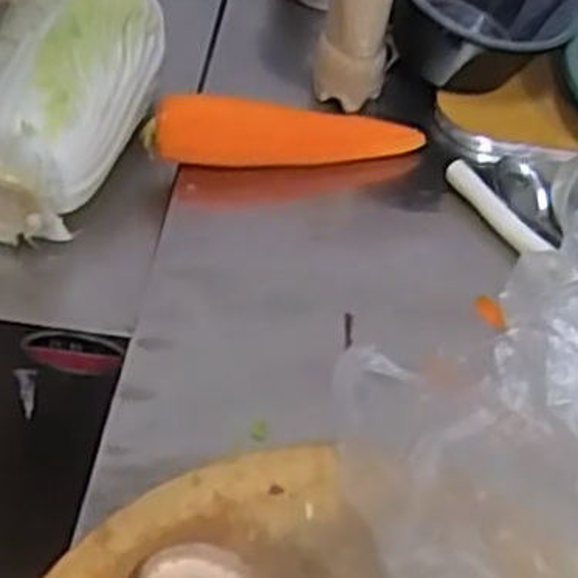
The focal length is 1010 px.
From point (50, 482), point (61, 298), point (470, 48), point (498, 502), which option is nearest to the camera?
point (498, 502)

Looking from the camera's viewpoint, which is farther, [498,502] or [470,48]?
[470,48]

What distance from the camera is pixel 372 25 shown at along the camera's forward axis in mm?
787

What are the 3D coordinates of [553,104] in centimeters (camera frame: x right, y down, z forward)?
(22.8, -15.8, 85.9)

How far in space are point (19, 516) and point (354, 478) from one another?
62.3cm

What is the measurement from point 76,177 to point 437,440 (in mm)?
354

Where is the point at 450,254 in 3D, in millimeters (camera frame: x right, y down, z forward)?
(123, -26, 766)

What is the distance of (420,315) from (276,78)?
1.102 feet

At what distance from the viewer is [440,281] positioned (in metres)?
0.75

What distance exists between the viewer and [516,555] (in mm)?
477

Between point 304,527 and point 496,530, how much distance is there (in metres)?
0.11

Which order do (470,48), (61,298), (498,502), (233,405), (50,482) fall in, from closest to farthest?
(498,502)
(233,405)
(61,298)
(470,48)
(50,482)

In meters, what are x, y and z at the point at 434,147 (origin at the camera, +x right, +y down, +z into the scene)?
(0.121, -0.117, 0.833)

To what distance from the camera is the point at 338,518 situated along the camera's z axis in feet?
1.80

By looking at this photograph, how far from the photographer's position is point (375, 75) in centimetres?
83.8

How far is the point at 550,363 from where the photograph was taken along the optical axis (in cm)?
50.5

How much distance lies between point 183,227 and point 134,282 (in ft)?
0.22

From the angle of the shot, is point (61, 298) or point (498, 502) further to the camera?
point (61, 298)

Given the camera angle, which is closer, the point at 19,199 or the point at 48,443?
the point at 19,199

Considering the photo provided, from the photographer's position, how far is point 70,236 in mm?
748

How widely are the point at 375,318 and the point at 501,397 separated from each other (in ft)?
0.71

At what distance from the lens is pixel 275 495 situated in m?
0.56

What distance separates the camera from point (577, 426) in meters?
0.50
